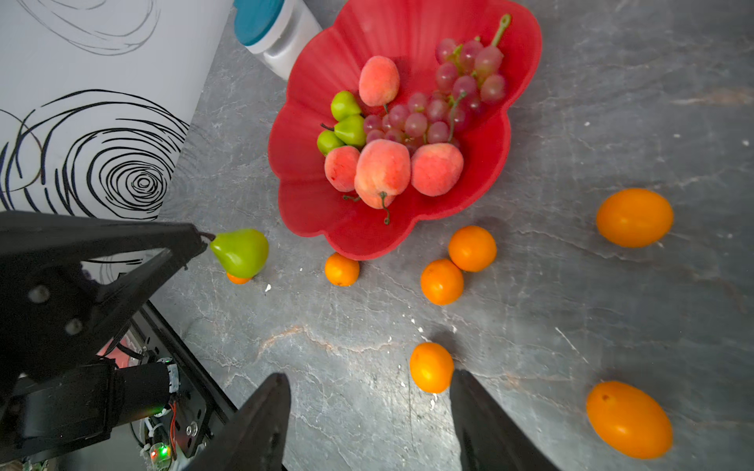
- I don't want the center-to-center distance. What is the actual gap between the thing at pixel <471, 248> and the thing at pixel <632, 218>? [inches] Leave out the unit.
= 2.3
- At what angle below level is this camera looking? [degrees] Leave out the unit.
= 59
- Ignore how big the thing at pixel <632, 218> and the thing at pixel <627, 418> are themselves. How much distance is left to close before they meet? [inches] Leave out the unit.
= 2.8
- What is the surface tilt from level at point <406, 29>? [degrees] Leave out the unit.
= 46
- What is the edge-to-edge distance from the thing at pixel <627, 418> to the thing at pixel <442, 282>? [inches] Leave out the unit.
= 3.3
